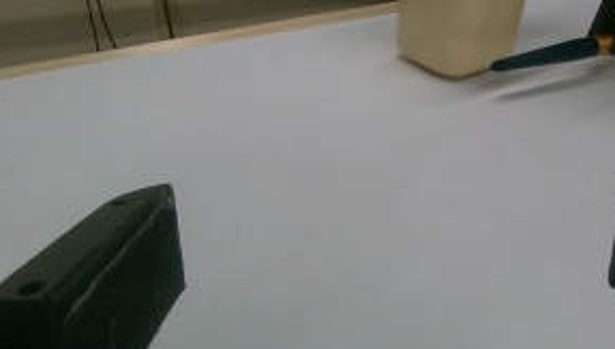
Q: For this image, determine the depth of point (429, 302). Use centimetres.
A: That's 19.0cm.
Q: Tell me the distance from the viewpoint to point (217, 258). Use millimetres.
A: The depth is 217mm.
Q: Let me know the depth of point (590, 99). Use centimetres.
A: Estimated at 33.8cm.
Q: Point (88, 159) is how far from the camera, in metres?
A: I'd say 0.287m.
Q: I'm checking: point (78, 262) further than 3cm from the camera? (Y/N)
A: Y.
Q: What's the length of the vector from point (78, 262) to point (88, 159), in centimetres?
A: Best guess: 24.0cm.
